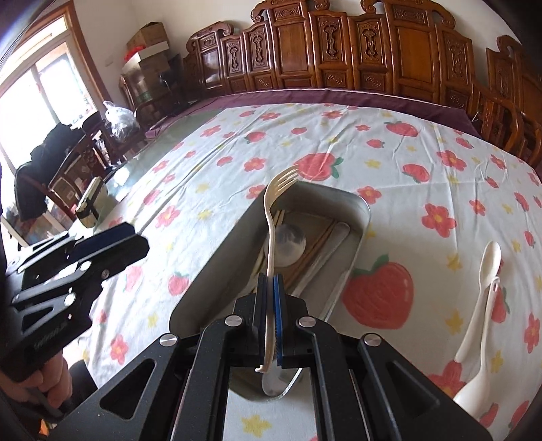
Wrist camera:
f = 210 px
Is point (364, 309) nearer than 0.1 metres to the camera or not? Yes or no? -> no
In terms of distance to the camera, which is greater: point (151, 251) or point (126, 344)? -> point (151, 251)
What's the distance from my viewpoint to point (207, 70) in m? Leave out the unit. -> 1.271
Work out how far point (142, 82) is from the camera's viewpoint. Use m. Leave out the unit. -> 1.198
